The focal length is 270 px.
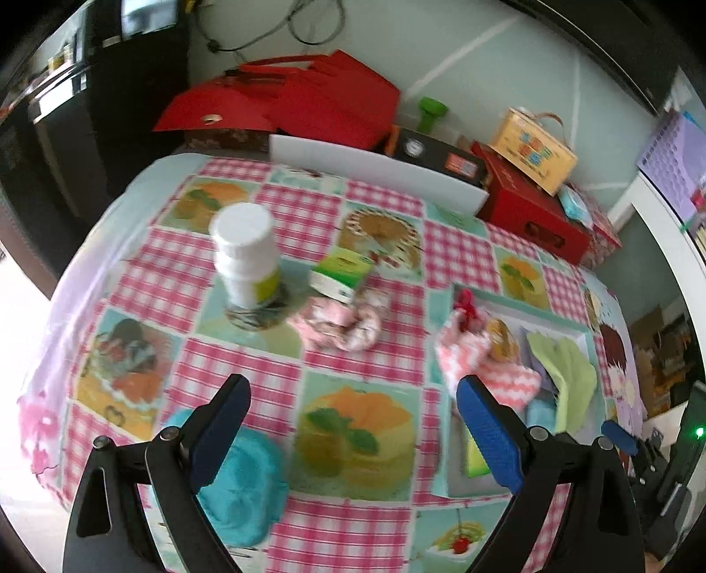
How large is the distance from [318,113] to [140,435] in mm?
497

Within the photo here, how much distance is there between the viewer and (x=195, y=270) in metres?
0.270

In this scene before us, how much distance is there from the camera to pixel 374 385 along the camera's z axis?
24.8 cm

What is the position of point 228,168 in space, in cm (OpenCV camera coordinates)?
(-19.9, -21.7, 36.5)

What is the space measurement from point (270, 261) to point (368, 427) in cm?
17.0

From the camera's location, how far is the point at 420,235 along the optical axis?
0.365 meters

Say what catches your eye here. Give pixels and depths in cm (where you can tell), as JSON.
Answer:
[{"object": "crumpled pink cloth", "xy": [342, 324], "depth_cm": 25.1}, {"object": "tabletop", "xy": [247, 375]}, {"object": "white bottle", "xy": [247, 260], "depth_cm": 19.9}]

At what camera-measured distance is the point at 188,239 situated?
0.287 metres

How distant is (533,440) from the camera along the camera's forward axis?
0.209 feet

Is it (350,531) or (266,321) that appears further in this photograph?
(266,321)

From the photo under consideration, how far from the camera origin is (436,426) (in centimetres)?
23.6

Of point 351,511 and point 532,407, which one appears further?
point 532,407

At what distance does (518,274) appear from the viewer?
373 mm

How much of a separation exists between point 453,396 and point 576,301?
38.3 centimetres

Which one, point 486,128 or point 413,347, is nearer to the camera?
point 413,347

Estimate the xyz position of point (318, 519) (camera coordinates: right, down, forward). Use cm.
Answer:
(-2.8, 18.7, 17.7)

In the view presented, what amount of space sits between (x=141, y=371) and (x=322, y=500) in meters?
0.209

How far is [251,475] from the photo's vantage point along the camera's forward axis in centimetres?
12.2
